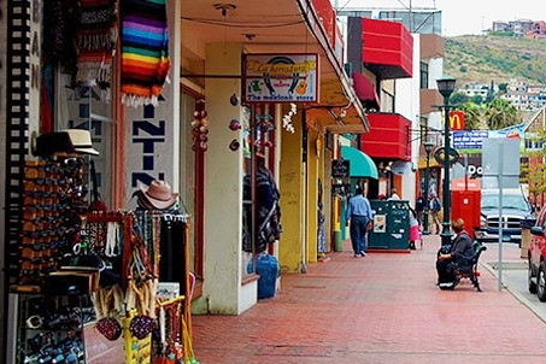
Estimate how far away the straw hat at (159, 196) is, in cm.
853.9
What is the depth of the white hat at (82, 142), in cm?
728.9
